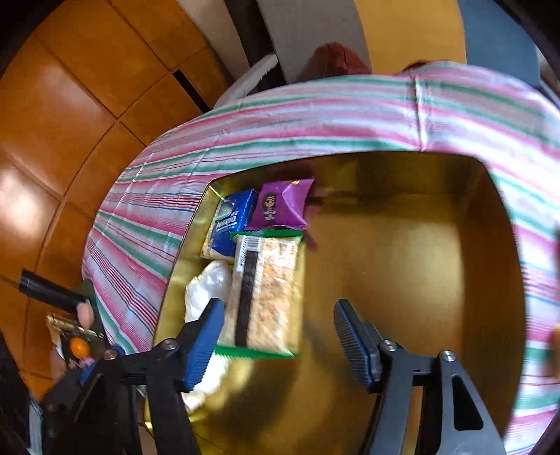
> Which of these two is further from the camera: the surface at (x=342, y=146), the surface at (x=113, y=264)?
The surface at (x=113, y=264).
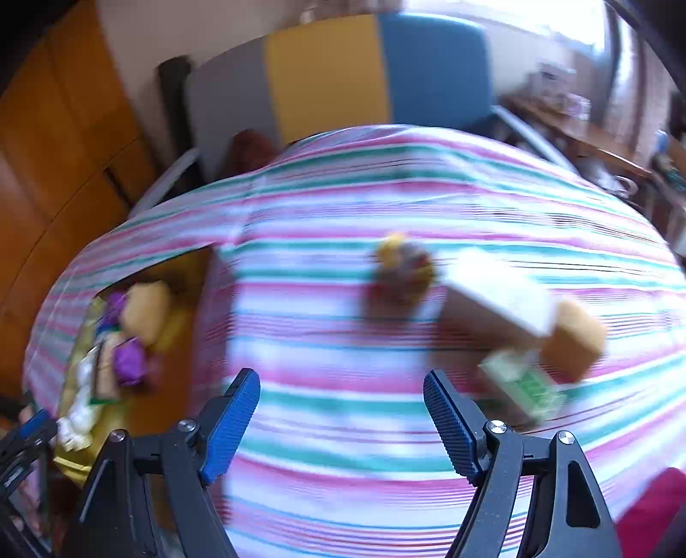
> Which of these two is further from the camera: the surface at (x=542, y=297), the surface at (x=402, y=509)?
The surface at (x=542, y=297).
